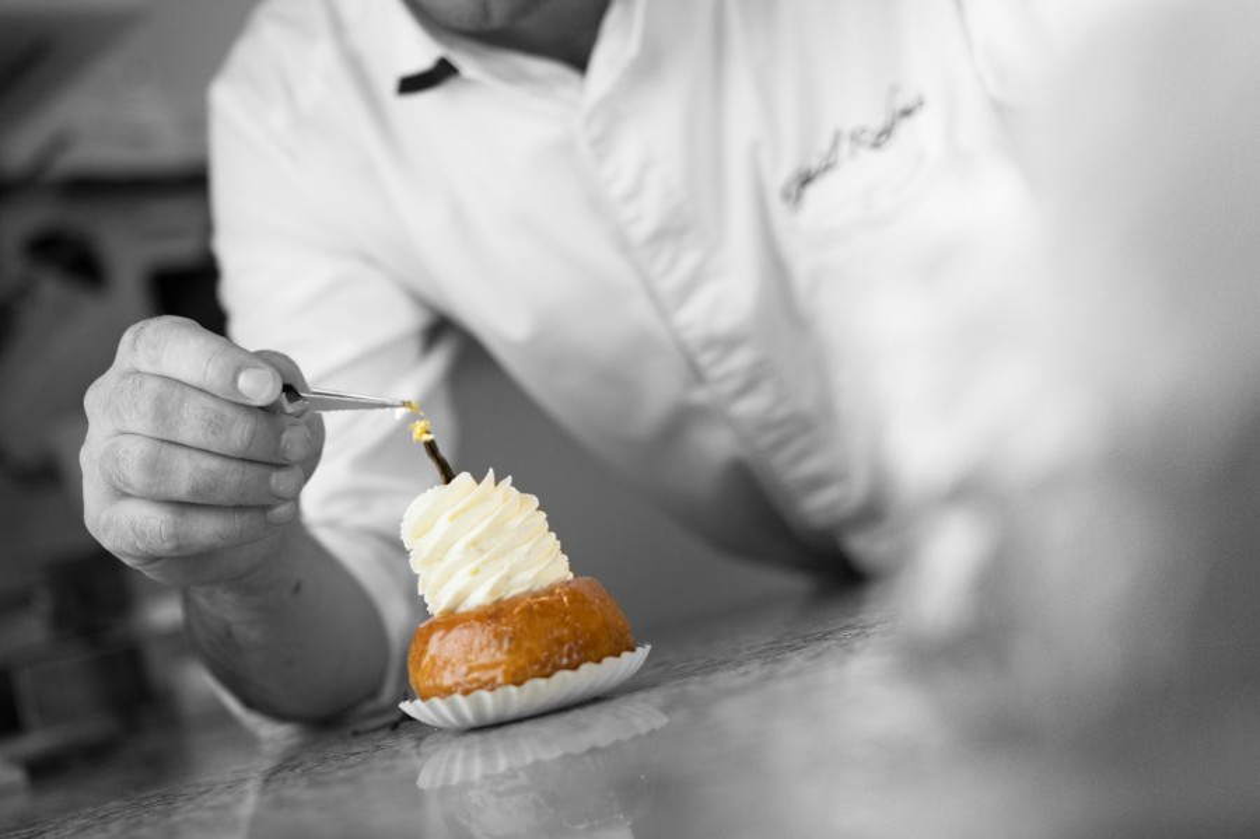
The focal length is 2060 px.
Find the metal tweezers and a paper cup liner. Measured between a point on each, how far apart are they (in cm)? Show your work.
Metal tweezers: pixel (333, 401), depth: about 75.8 cm
Paper cup liner: pixel (528, 695), depth: about 66.8 cm
Gap across the image: about 12.3 cm
Depth gap = 75.8 - 66.8 = 9.0 cm
Total distance = sqrt(gap across the image^2 + depth gap^2) = sqrt(12.3^2 + 9.0^2) = 15.2 cm
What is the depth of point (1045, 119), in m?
0.937
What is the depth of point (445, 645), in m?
0.678
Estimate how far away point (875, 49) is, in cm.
96.4
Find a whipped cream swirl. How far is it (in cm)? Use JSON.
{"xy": [479, 544], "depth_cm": 69.4}
